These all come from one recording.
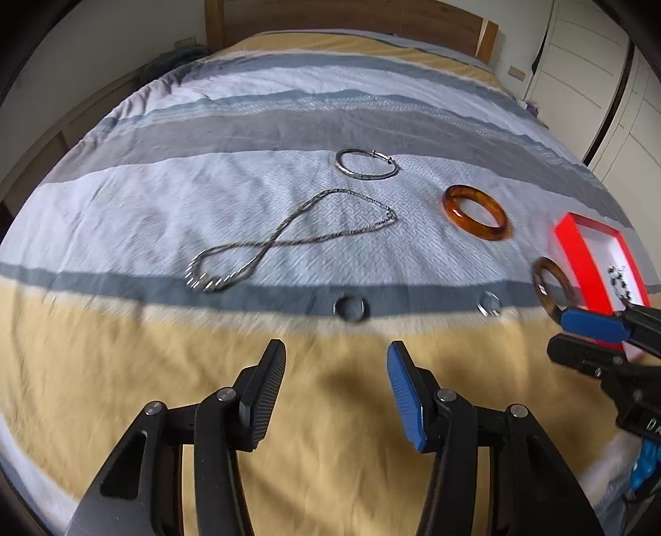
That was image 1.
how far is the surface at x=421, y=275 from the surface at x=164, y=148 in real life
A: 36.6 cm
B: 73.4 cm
A
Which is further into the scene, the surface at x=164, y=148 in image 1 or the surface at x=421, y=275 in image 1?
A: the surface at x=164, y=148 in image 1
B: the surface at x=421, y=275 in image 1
A
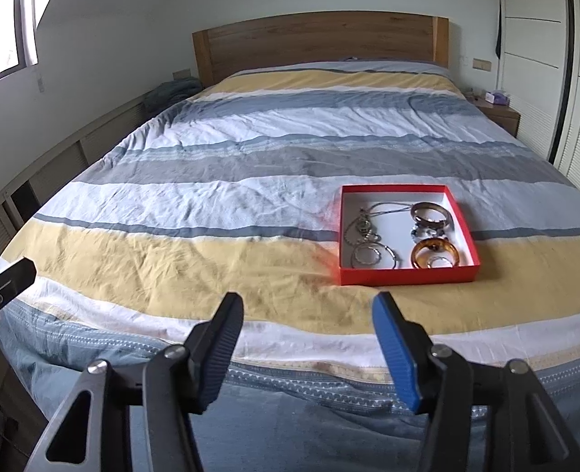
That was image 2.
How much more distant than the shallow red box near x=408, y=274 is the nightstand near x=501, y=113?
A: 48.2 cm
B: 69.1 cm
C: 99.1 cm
C
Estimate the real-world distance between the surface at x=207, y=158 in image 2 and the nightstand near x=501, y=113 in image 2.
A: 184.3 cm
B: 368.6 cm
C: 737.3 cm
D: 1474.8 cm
A
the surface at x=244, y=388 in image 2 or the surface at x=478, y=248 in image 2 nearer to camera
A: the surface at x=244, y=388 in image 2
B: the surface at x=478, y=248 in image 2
A
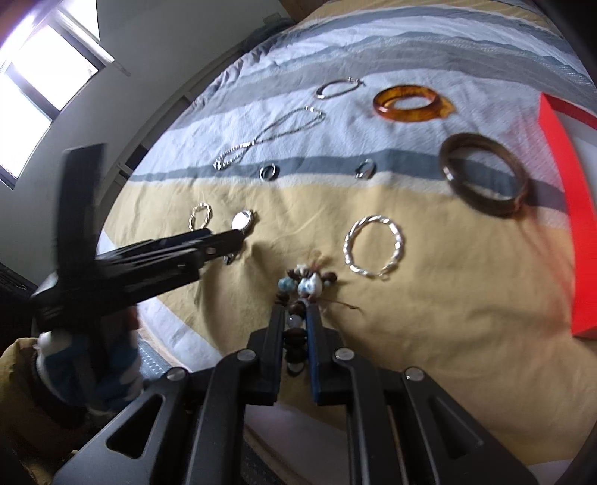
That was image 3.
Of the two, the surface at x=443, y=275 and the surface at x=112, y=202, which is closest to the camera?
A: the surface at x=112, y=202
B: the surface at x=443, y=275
B
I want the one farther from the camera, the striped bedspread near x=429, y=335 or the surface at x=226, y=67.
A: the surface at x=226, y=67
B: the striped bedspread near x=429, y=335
A
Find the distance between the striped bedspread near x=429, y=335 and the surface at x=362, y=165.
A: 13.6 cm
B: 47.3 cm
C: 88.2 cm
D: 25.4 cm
A
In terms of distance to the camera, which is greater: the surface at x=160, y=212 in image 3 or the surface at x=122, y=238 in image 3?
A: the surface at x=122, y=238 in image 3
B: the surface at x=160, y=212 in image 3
A
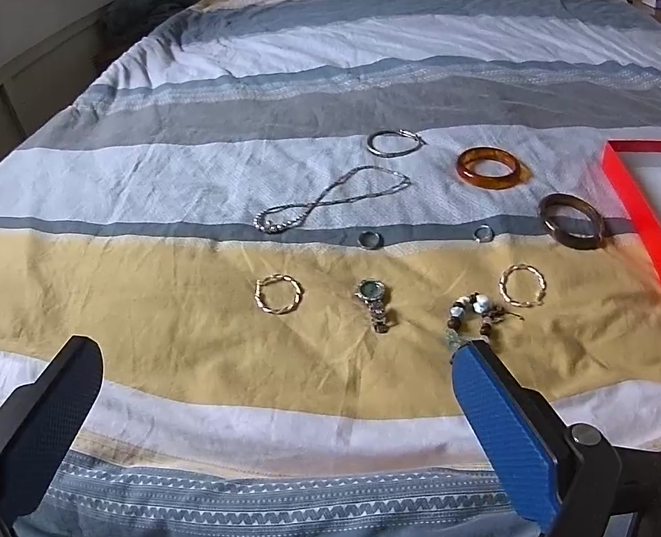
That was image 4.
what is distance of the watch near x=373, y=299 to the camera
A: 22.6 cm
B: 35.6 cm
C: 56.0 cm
B
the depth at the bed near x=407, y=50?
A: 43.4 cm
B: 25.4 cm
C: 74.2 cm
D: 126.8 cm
C
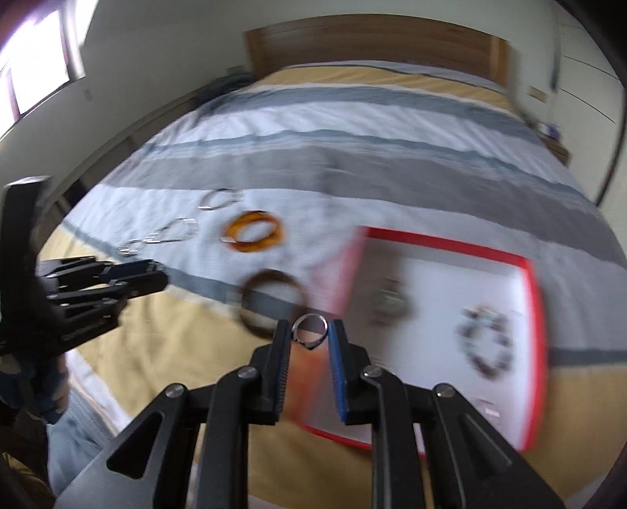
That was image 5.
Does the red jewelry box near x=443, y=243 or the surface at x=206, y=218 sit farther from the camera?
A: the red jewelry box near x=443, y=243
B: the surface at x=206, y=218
B
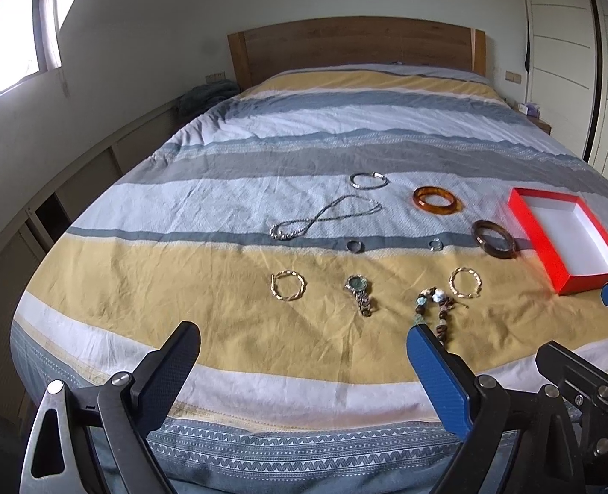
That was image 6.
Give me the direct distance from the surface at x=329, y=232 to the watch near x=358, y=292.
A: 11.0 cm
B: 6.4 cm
A
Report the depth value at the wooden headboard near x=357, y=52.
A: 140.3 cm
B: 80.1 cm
A
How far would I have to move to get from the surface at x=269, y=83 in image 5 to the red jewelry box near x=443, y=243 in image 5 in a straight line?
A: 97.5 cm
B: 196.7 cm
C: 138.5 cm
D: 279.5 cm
C
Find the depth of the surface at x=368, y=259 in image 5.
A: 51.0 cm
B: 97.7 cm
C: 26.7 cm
C
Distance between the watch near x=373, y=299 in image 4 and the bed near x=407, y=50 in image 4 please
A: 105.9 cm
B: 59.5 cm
B
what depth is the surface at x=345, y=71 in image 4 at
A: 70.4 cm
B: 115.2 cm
A
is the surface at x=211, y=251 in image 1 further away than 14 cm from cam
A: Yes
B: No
A
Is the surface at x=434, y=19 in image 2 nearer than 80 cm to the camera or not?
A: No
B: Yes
A
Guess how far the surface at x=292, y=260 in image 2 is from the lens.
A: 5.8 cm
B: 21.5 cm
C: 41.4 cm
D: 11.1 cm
C
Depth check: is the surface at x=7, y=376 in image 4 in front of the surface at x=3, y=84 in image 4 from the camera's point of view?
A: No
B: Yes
B
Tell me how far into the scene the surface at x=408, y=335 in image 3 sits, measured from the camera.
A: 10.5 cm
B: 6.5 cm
A
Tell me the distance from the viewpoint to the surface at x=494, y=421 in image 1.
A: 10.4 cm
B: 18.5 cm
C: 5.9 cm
C
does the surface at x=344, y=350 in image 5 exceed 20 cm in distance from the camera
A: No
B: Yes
A
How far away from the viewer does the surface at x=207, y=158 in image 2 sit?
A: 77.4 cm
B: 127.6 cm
A
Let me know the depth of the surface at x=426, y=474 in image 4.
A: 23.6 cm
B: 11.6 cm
A
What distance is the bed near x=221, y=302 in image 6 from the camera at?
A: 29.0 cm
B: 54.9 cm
A
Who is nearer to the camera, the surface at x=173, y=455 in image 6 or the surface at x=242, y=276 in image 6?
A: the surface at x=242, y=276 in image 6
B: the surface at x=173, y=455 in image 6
B
